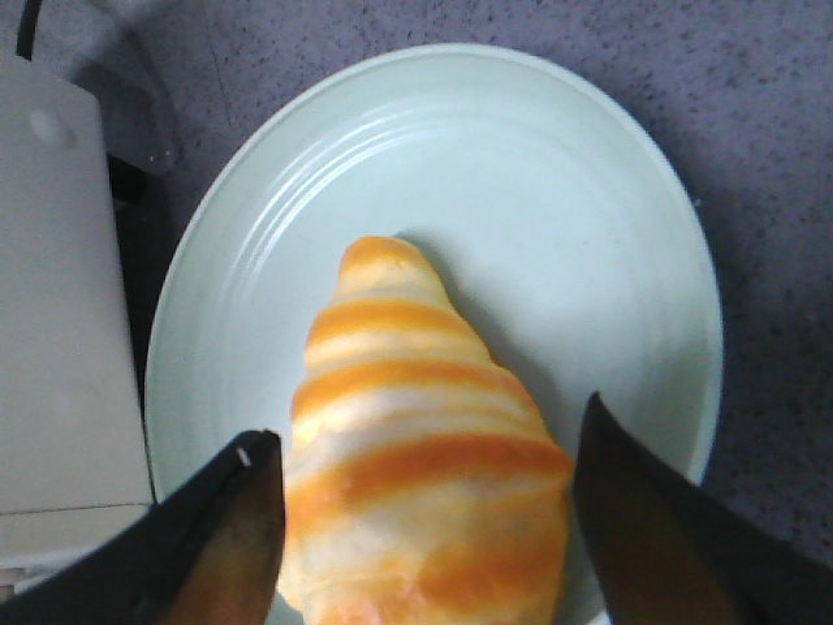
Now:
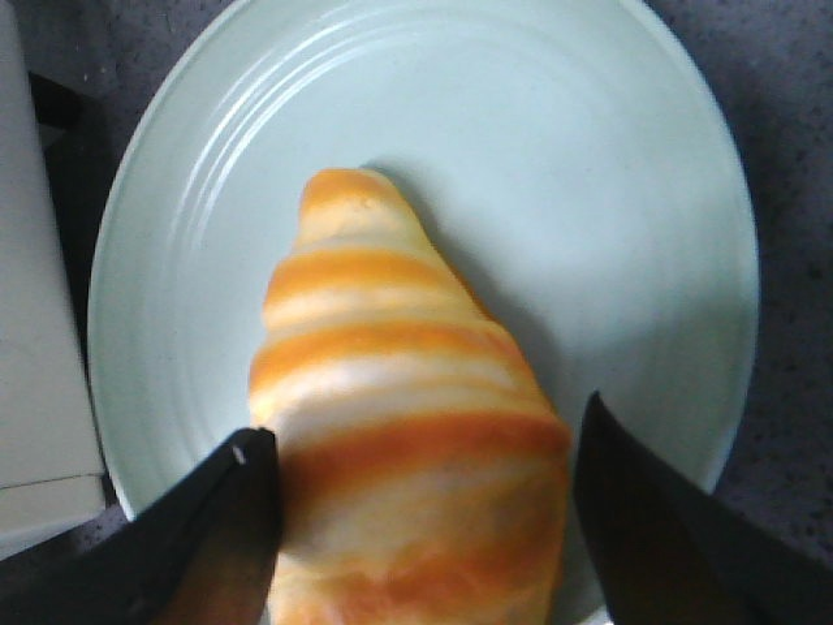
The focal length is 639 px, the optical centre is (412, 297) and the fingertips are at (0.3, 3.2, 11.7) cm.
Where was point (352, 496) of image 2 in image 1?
[389, 504]
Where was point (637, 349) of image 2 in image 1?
[626, 393]
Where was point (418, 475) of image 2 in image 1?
[448, 486]
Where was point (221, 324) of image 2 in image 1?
[264, 371]
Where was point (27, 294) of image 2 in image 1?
[99, 342]
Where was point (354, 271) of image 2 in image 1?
[390, 317]
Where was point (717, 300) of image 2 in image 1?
[690, 351]
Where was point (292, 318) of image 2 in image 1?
[335, 354]
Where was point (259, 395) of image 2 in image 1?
[304, 419]
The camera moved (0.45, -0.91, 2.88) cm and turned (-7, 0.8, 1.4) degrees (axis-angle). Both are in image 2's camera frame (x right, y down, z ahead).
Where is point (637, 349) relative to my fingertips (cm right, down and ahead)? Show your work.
Same point in image 1: (626, 393)
Lens distortion: small
Corrected for the turn = (626, 393) rotated by (7, -0.8, -1.4) degrees = (615, 309)
Disparity in y = 309 - 349 = -40 px
Pixels from centre = 309 - 297 = 12 px
Depth = (focal length · move down - pixels from centre · move ahead) / disparity = (639 · (-0.91) - 12 · 2.88) / (-40) = (-581.49 - 34.56) / (-40) = -616.05 / (-40) = 15.4 cm
Right of the camera = (x - centre x) · depth / focal length = (637 - 412) · 15.4 / 639 = 5.4 cm
Down from the camera = (y - centre y) · depth / focal length = (349 - 297) · 15.4 / 639 = 1.3 cm
Offset = (right, down, depth) - fingertips = (5.4, 1.3, 15.4) - (0.3, 3.2, 11.7) = (5.1, -1.9, 3.7) cm
Is that point where the fingertips would close? no
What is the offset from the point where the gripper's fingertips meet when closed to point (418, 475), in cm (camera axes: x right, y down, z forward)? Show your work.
Same point in image 1: (448, 486)
Lens distortion: small
Corrected for the turn = (448, 486) rotated by (7, -0.8, -1.4) degrees = (442, 403)
Disparity in y = 403 - 475 = -72 px
Pixels from centre = 403 - 297 = 106 px
Depth = (focal length · move down - pixels from centre · move ahead) / disparity = (639 · (-0.91) - 106 · 2.88) / (-72) = (-581.49 - 305.28) / (-72) = -886.77 / (-72) = 12.3 cm
Right of the camera = (x - centre x) · depth / focal length = (418 - 412) · 12.3 / 639 = 0.1 cm
Down from the camera = (y - centre y) · depth / focal length = (475 - 297) · 12.3 / 639 = 3.4 cm
Offset = (right, down, depth) - fingertips = (0.1, 3.4, 12.3) - (0.3, 3.2, 11.7) = (-0.2, 0.2, 0.6) cm
Is that point where the fingertips would close? maybe
